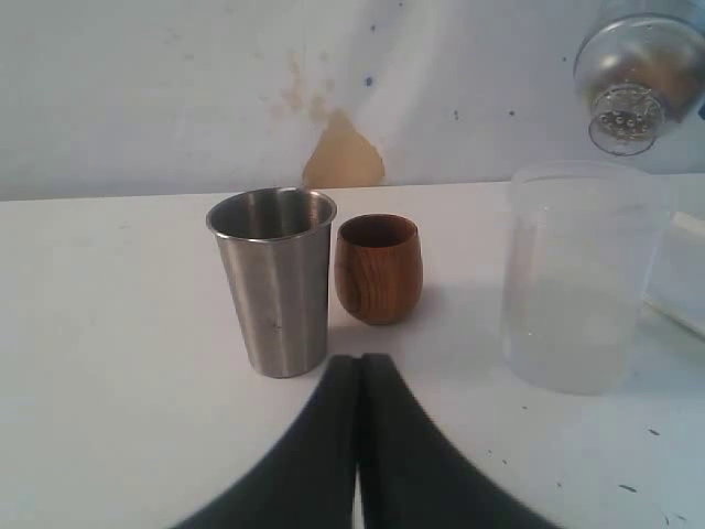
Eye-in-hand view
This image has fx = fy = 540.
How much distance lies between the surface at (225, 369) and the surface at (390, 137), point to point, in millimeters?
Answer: 418
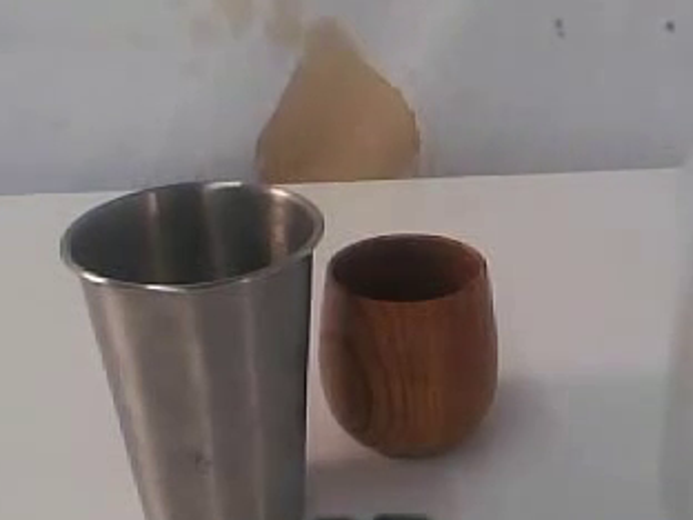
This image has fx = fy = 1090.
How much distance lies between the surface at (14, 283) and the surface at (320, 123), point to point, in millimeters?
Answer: 235
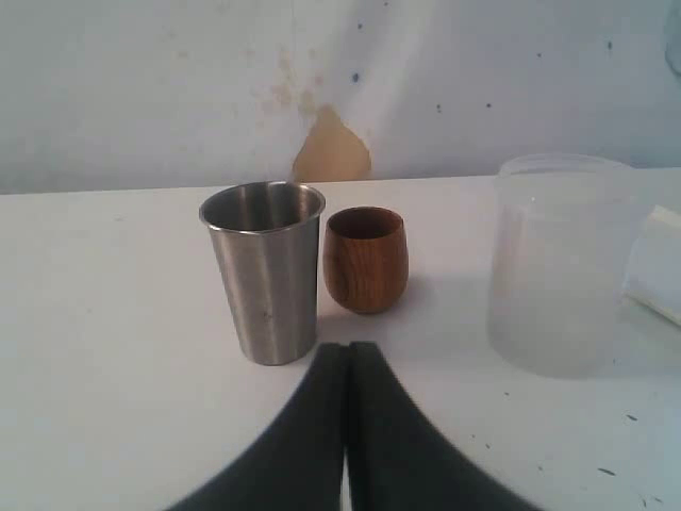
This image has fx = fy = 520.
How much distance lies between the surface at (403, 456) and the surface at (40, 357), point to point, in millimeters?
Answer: 437
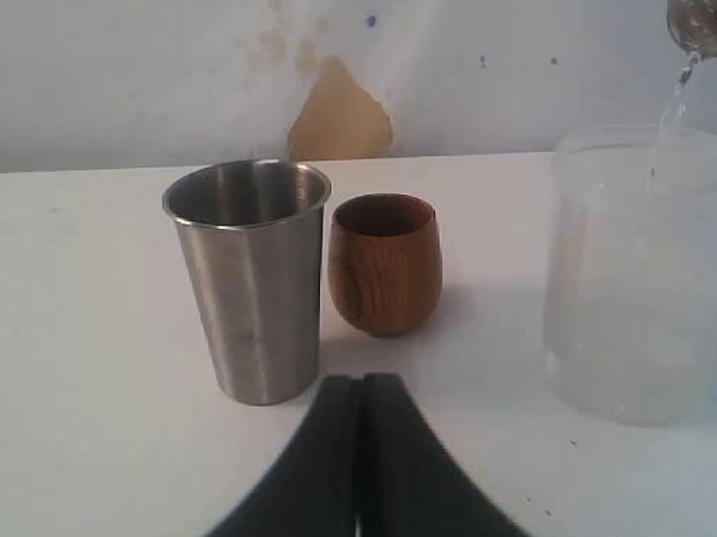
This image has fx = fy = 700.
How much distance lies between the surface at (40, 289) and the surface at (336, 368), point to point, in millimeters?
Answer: 245
